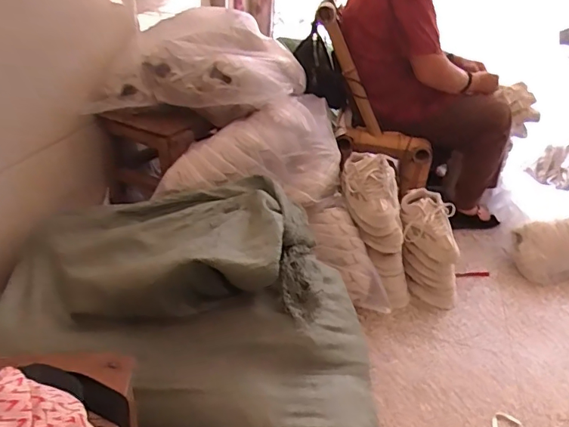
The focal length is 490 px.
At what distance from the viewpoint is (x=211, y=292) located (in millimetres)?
815

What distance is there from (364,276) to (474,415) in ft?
1.34

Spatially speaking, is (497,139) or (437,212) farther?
(497,139)

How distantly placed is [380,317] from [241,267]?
26.64 inches

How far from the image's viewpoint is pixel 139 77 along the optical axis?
1090 mm

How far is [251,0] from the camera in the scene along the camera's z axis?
1656 mm

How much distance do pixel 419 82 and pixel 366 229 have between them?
1.744 feet

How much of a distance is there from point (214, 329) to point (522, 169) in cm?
166.5

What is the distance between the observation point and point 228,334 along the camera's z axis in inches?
32.07

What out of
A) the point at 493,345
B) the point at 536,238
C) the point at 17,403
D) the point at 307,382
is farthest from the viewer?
the point at 536,238

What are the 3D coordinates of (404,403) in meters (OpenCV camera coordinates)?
(0.273, 0.432, 1.087)

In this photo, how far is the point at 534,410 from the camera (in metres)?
1.08

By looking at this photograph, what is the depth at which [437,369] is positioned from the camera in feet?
3.84

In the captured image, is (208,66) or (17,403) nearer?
(17,403)

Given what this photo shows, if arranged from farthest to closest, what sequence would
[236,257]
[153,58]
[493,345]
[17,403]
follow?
1. [493,345]
2. [153,58]
3. [236,257]
4. [17,403]

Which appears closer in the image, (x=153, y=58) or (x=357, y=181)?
(x=153, y=58)

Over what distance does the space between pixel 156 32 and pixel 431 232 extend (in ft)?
2.79

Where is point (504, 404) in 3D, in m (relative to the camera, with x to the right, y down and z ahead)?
(0.508, 0.442, 1.091)

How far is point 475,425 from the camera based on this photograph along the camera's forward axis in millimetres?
1045

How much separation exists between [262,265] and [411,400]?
0.59 meters

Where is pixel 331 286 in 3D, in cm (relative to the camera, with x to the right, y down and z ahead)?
(9.4, 14.5, 96.8)

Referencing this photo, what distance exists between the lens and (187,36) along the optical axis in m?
1.06

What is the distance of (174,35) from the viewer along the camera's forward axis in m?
1.05
